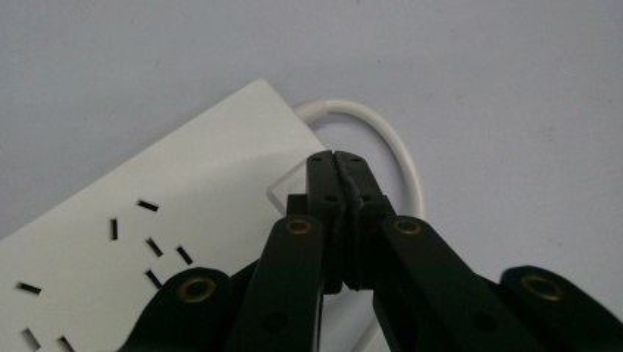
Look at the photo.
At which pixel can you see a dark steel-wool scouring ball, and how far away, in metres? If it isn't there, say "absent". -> absent
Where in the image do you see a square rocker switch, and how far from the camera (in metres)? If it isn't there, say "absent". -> (288, 187), 0.126 m
